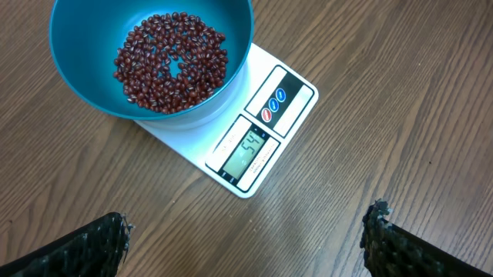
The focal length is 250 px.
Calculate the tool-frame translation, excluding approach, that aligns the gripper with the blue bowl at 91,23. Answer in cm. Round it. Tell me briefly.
It's 15 cm to the left and 7 cm up.
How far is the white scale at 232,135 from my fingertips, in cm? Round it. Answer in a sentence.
The Euclidean distance from the gripper fingertips to the white scale at 232,135 is 18 cm.
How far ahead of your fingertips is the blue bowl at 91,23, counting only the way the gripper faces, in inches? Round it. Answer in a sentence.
Projected onto the approach axis, the distance from the fingertips to the blue bowl at 91,23 comes to 7 in.
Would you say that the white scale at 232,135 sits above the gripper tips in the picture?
Yes.
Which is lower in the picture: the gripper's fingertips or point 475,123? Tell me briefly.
In the picture, the gripper's fingertips appear lower than point 475,123.
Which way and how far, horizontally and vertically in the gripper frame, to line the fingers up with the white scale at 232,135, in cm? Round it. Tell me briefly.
Shift 2 cm to the left and 4 cm down.
